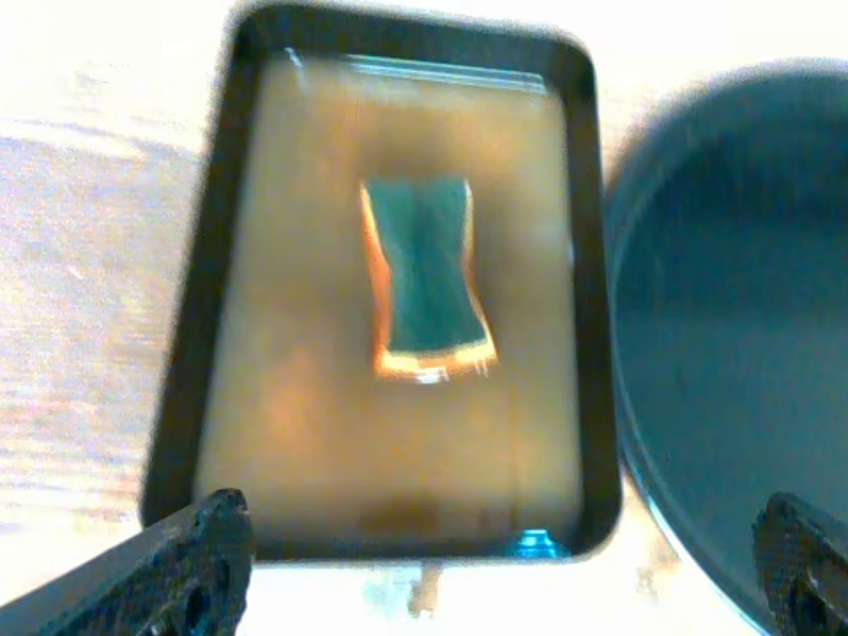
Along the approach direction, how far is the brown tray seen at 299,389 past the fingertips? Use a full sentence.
The axial distance from the jaws to the brown tray seen at 299,389 is 15.4 cm.

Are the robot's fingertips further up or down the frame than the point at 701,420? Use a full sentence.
In the frame, the robot's fingertips appear further down.

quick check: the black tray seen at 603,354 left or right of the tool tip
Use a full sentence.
To bring the tool in line with the black tray seen at 603,354, nudge it right.

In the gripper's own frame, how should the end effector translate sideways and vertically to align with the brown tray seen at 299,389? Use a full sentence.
To line the gripper up with the brown tray seen at 299,389 in its own frame, it should move 9.6 cm to the left and 7.4 cm down.

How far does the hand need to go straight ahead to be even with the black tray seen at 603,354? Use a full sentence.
Along where the gripper points, the separation between its tips and the black tray seen at 603,354 is 16.1 cm.

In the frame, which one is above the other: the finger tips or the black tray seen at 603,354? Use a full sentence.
The black tray seen at 603,354 appears above the finger tips in the frame.

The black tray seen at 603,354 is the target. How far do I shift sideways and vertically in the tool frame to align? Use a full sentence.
The in-plane displacement from the gripper axis to the black tray seen at 603,354 amounts to 4.5 cm to the right and 5.9 cm down.

